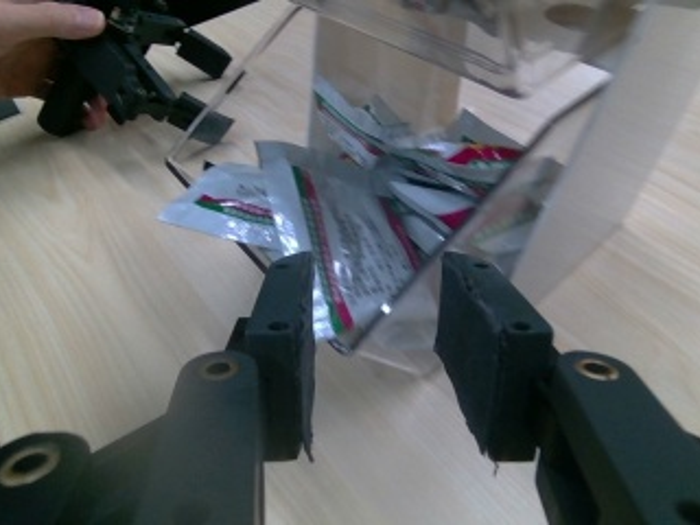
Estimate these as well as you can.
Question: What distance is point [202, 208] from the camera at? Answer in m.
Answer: I'd estimate 0.179 m.

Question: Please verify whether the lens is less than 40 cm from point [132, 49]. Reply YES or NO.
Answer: YES.

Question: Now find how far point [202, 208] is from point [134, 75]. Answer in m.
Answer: 0.170 m

